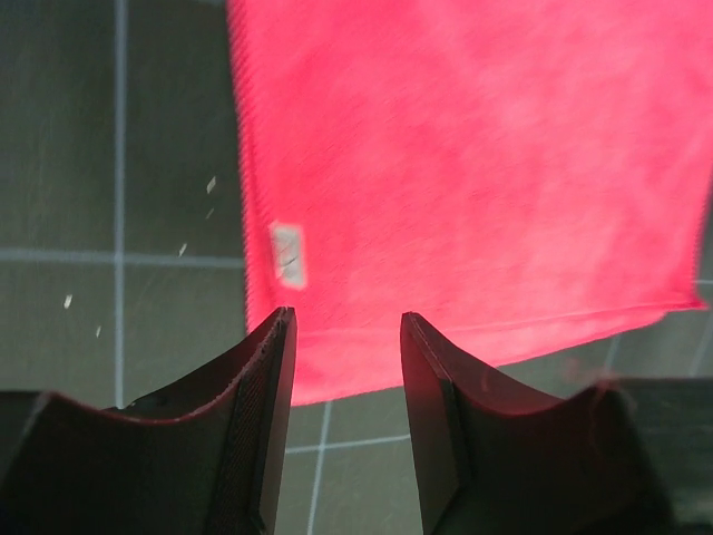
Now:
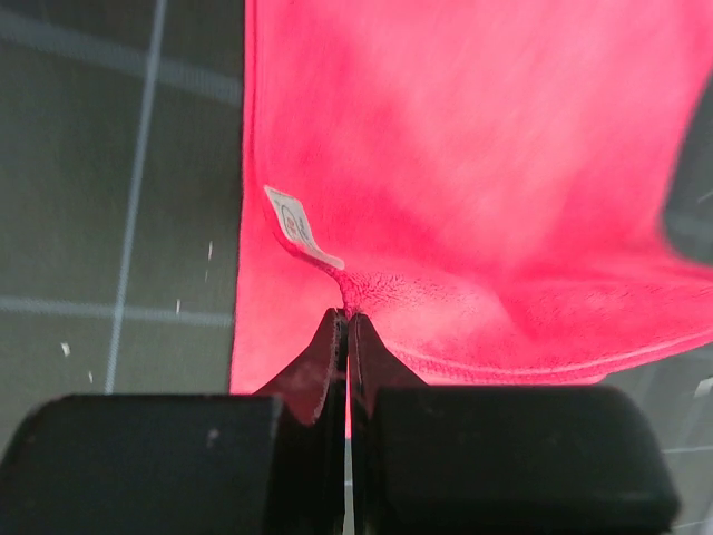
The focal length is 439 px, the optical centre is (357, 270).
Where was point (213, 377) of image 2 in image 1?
[226, 326]
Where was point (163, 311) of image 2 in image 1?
[165, 256]
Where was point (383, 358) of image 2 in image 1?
on the gripper
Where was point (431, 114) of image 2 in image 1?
[443, 18]
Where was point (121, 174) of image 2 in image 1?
[106, 103]
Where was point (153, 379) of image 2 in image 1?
[163, 330]
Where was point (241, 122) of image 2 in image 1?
[230, 38]
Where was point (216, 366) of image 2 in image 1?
[228, 314]
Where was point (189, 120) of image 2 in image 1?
[174, 39]
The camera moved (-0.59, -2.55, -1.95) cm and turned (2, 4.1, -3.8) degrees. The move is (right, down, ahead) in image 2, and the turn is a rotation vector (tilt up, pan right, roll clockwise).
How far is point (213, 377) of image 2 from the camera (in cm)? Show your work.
In image 1: (226, 326)
Lens distortion: small
Corrected for the turn = (226, 326) rotated by (-2, -4.1, 3.8) degrees = (186, 333)
Disparity in y = 333 - 377 = -44 px
Pixels from centre = 333 - 270 = 63 px
Depth = (focal length * move down - pixels from centre * move ahead) / disparity = (439 * (-2.55) - 63 * (-1.95)) / (-44) = (-1119.45 - (-122.85)) / (-44) = -996.6 / (-44) = 22.7 cm
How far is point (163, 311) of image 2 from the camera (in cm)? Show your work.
In image 1: (165, 256)
Lens distortion: small
Corrected for the turn = (165, 256) rotated by (-2, -4.1, 3.8) degrees = (127, 257)
Disparity in y = 257 - 311 = -54 px
Pixels from centre = 257 - 270 = -13 px
Depth = (focal length * move down - pixels from centre * move ahead) / disparity = (439 * (-2.55) - (-13) * (-1.95)) / (-54) = (-1119.45 - 25.35) / (-54) = -1144.8 / (-54) = 21.2 cm
